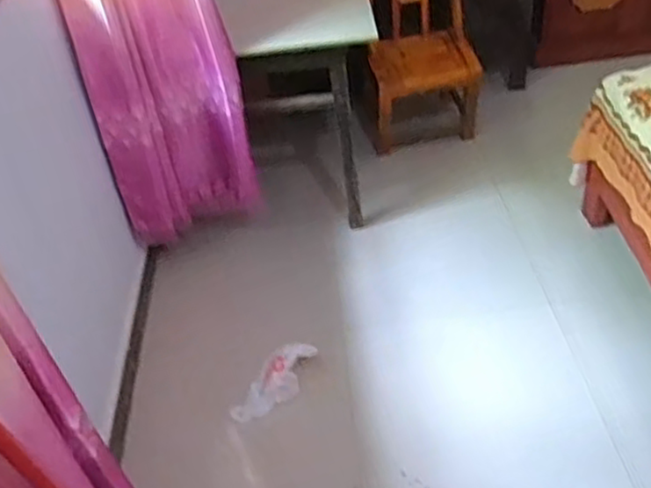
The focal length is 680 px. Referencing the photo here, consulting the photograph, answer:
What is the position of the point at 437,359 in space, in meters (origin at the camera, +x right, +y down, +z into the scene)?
(0.339, 0.349, 2.054)

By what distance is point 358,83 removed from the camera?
2.448 m

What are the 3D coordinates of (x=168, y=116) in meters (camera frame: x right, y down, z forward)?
(-0.427, -0.347, 1.838)

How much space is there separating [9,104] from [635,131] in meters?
1.513

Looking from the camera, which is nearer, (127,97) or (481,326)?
(127,97)

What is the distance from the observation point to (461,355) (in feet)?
6.610

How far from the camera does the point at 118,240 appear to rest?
1876 millimetres

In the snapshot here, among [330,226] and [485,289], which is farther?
[330,226]

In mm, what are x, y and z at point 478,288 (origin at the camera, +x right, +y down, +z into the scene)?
(464, 135, 2067)

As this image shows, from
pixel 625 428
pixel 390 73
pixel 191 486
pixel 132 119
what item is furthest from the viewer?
pixel 191 486

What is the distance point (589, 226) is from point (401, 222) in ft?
1.905

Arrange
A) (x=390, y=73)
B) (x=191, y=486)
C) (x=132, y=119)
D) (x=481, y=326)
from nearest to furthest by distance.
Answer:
(x=132, y=119) < (x=481, y=326) < (x=390, y=73) < (x=191, y=486)

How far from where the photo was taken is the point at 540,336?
1.873 meters

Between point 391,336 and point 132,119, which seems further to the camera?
point 391,336

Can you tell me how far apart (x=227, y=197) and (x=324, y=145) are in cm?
79.0

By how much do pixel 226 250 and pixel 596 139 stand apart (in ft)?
4.214

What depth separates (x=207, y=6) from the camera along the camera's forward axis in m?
1.682

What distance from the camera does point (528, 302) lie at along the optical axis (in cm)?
194.5

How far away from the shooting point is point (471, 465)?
1852 millimetres

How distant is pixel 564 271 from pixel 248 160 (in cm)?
96.0

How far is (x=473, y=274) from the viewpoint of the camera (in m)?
2.094

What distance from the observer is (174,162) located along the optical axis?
1.916 metres

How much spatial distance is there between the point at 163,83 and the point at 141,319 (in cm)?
64.3
